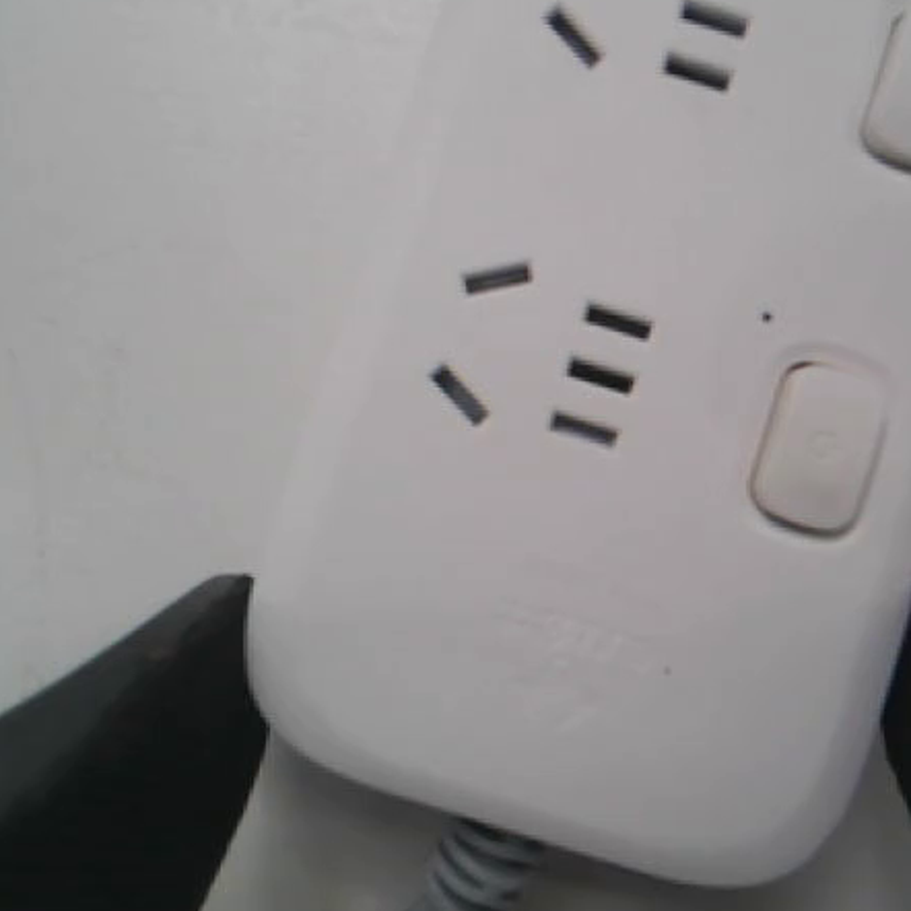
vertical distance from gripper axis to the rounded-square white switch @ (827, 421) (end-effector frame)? 33 millimeters up in the tool frame.
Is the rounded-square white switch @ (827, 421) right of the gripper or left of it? Looks like right.
